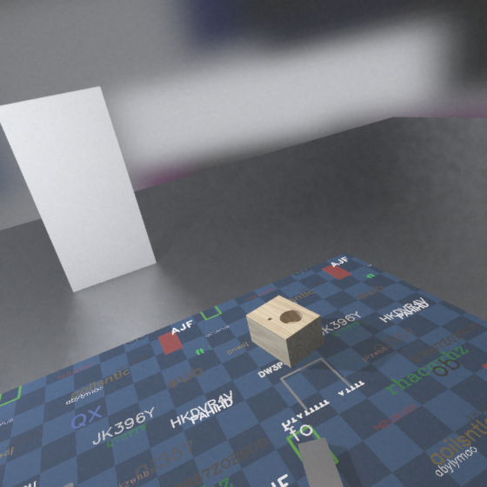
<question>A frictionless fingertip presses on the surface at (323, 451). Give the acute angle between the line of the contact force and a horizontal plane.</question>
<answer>90 degrees</answer>
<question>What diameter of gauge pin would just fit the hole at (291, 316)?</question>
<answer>3.5 centimeters</answer>
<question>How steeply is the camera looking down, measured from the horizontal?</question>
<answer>23 degrees</answer>
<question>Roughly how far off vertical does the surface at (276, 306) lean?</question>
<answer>90 degrees</answer>
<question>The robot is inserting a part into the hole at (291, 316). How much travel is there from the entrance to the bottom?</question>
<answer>2.1 centimeters</answer>
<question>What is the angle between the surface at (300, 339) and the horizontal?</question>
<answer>90 degrees</answer>
